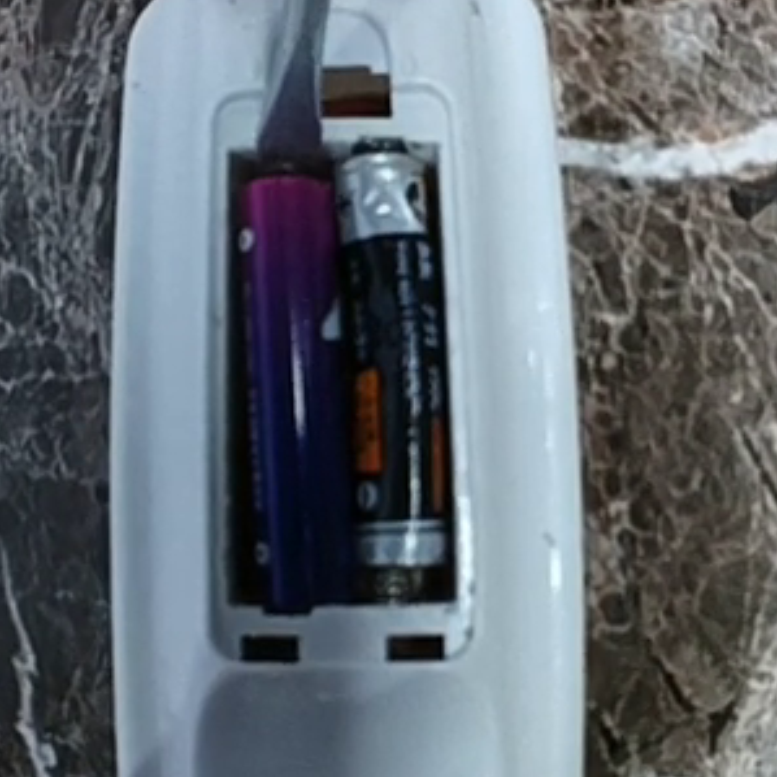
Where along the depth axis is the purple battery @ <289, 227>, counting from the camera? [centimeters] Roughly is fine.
9 cm
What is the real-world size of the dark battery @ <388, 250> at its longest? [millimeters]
45 mm
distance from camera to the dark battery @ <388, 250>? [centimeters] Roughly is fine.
9 cm
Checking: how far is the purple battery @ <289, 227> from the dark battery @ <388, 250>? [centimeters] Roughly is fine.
1 cm
